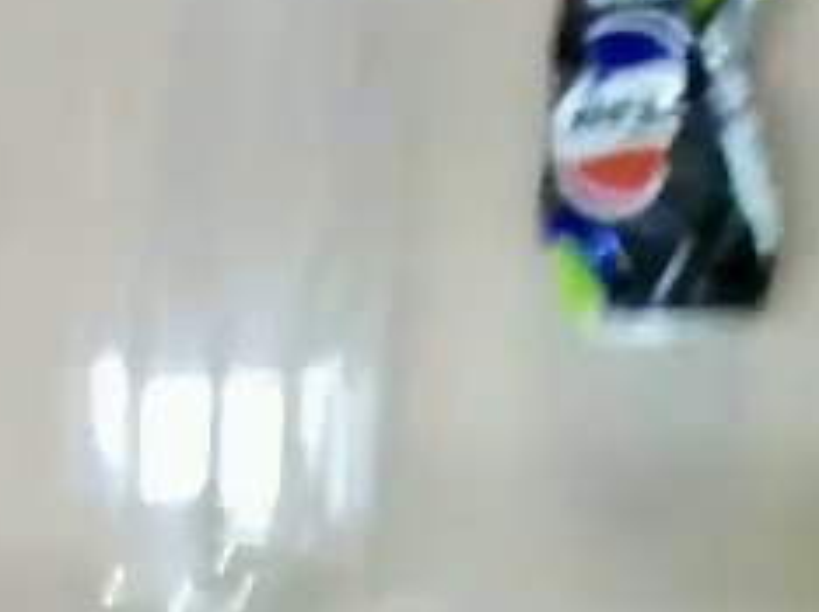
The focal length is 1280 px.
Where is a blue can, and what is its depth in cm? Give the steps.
Position in the image: (656, 106)
Opposite edges: (547, 108), (757, 108)
Apparent size = 757 - 547 = 210 px
Actual size ≈ 5.0 cm
Depth = focal length * actual size / apparent size = 1280 * 5.0 / 210 = 30.5 cm
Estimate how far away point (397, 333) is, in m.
0.349
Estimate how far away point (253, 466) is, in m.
0.360
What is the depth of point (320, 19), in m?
0.352
